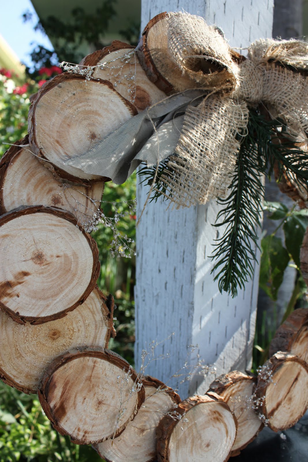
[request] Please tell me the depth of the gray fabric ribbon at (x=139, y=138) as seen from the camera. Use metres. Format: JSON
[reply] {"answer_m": 0.496}
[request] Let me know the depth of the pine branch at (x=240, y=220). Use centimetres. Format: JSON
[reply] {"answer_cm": 53.4}
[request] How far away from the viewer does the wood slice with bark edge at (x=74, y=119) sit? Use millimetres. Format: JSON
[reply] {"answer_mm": 477}
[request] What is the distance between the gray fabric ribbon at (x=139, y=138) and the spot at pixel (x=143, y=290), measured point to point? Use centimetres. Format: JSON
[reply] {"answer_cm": 24.6}
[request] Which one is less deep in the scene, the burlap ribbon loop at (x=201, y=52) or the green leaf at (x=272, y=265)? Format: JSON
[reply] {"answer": "burlap ribbon loop"}
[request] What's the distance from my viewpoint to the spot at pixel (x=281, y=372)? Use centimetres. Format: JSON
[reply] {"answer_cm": 58.3}
